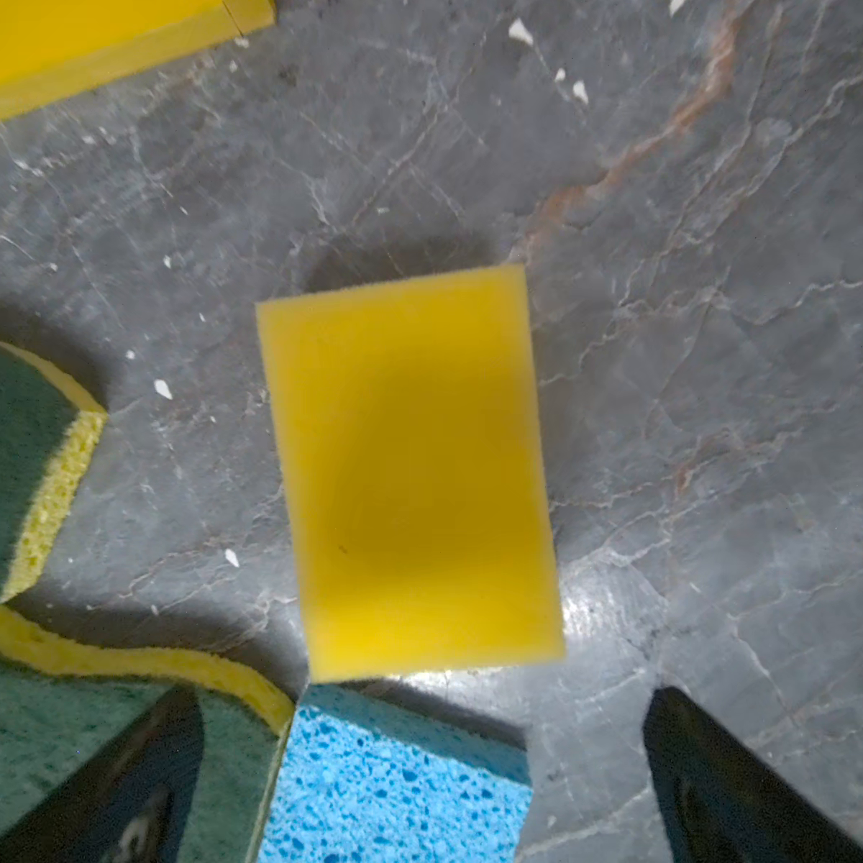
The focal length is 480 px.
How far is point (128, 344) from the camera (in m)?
0.158
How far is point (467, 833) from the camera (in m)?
0.148
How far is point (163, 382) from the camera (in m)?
0.159
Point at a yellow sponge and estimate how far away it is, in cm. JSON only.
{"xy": [400, 367], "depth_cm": 12.4}
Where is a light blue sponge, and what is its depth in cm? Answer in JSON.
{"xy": [395, 786], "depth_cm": 14.8}
